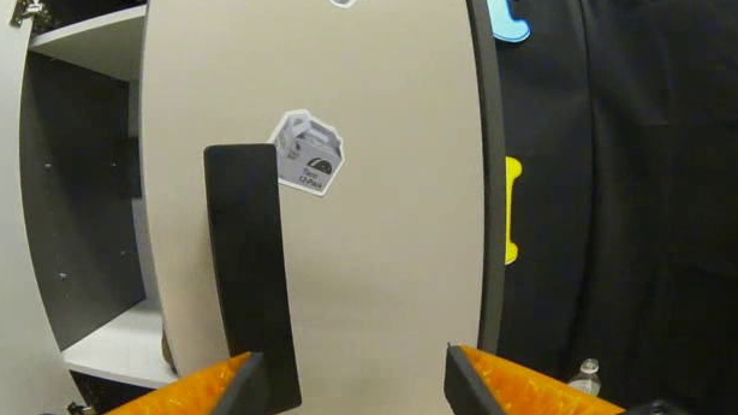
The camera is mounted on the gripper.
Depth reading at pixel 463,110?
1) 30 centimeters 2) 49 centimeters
1
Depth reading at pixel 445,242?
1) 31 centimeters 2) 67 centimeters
1
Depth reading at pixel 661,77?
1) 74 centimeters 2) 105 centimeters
1
